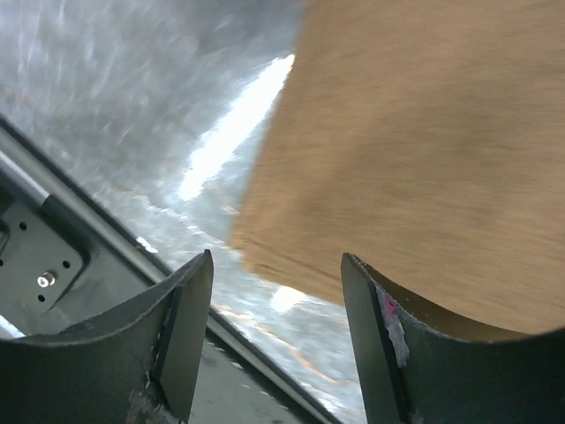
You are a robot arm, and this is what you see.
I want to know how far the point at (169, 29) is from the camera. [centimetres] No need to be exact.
Approx. 20 centimetres
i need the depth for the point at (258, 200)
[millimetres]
Approx. 216 millimetres
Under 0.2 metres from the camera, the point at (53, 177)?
No
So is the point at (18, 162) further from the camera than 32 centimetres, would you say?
No
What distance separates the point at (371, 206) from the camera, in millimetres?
Approx. 202 millimetres
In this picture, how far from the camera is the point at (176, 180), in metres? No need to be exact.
Approx. 0.22 metres
